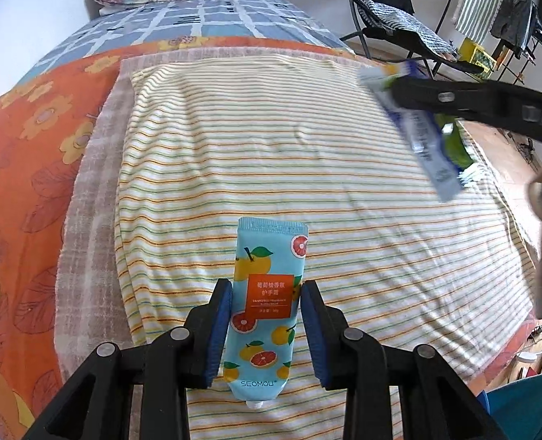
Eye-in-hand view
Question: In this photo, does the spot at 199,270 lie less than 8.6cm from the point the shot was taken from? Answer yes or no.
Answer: no

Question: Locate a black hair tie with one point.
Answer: I can't spot any black hair tie.

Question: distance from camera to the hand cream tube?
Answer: approximately 11.3cm

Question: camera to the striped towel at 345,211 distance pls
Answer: approximately 20.0cm

